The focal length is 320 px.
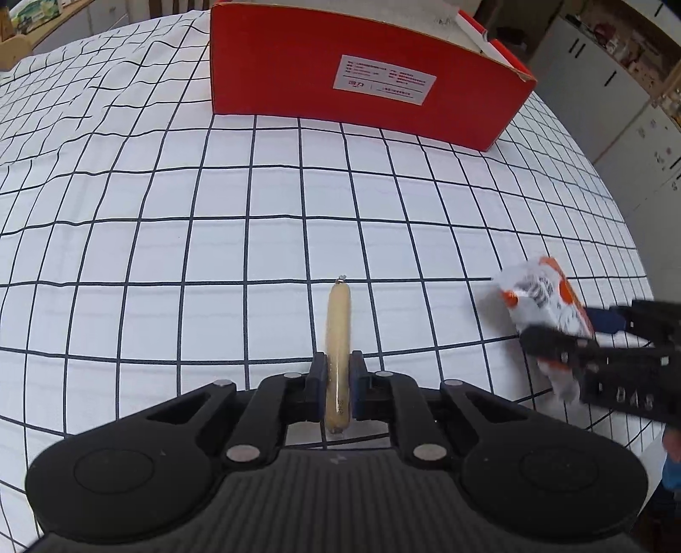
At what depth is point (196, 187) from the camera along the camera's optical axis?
0.664 feet

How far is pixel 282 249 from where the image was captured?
197mm

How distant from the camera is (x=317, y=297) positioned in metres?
0.189

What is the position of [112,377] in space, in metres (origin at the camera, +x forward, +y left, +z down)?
(0.140, 0.125, 0.053)

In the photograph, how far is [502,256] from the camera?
23.8 centimetres

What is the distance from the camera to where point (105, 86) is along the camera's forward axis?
0.231 m

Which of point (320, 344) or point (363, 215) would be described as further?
point (363, 215)

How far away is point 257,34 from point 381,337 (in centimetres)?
22.6

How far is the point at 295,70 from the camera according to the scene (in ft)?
0.677

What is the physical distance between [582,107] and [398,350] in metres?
2.352

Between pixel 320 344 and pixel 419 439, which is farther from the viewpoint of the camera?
pixel 320 344

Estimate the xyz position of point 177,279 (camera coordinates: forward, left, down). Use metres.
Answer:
(0.173, 0.095, -0.003)

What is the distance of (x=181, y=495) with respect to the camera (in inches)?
1.68

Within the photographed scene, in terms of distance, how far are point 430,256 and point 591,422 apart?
213 mm

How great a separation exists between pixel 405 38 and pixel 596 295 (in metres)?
0.304

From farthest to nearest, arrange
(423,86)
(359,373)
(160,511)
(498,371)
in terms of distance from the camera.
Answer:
(423,86)
(498,371)
(359,373)
(160,511)

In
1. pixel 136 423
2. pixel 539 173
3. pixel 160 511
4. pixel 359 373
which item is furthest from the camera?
pixel 539 173

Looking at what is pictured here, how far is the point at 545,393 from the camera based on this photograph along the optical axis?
0.635 feet

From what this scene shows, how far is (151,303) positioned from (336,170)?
163mm

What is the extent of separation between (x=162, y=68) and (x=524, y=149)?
1.481 ft

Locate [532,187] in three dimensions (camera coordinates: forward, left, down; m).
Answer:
(0.298, -0.221, -0.108)

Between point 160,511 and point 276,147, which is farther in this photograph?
point 276,147

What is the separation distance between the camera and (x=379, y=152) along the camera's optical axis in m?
0.255
